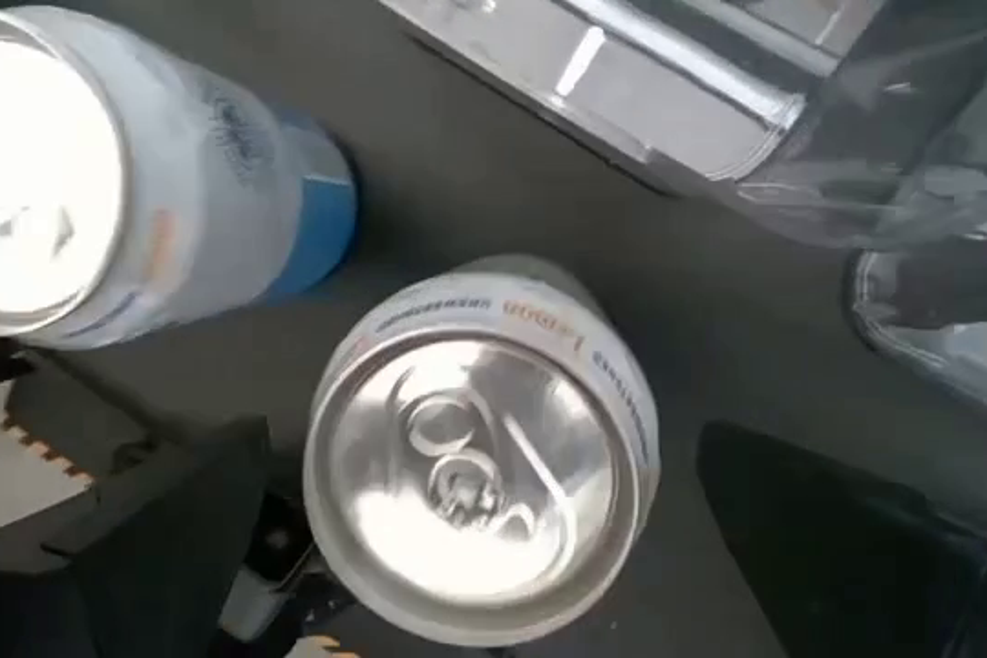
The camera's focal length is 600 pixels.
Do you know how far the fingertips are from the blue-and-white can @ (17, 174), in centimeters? about 9.4 cm
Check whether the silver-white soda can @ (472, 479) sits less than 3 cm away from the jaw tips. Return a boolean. true
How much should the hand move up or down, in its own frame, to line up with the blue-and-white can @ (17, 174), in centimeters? up by 4.5 cm
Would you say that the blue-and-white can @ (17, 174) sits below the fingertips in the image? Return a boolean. false
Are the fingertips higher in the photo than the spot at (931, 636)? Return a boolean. true
